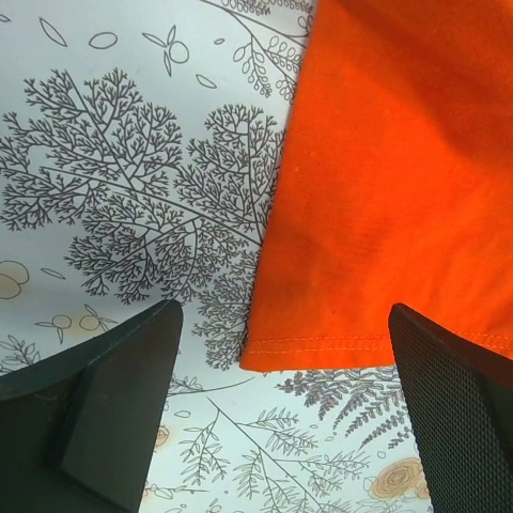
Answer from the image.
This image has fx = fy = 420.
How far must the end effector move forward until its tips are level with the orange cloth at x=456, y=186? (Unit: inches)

roughly 1.8 inches

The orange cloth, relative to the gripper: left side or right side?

right

